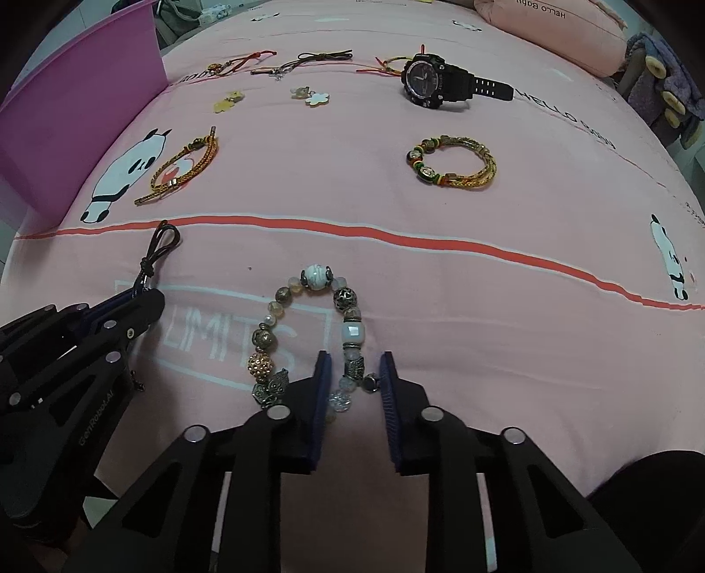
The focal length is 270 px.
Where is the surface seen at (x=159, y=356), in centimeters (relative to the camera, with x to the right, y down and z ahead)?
(-10.0, 2.9, 11.1)

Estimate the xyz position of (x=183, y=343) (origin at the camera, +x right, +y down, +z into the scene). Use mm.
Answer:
(-84, 21, 113)

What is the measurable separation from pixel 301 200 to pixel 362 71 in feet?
0.677

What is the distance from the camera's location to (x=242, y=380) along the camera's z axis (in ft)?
0.358

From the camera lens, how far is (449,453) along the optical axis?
61mm

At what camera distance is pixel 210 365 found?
110 mm

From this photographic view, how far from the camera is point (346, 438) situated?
10.2 centimetres

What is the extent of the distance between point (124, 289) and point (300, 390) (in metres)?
0.132

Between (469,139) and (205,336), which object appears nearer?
(205,336)

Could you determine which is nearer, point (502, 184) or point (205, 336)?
point (205, 336)

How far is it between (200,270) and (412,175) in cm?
13.0

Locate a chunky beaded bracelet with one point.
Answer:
[315,273]

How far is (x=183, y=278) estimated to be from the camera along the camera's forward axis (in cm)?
12.4

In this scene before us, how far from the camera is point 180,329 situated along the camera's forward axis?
0.378 feet

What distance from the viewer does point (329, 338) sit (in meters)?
0.116

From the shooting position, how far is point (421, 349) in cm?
11.3

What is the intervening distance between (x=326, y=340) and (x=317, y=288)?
0.95 inches

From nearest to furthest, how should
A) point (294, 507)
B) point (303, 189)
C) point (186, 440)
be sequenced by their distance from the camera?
point (186, 440) < point (294, 507) < point (303, 189)
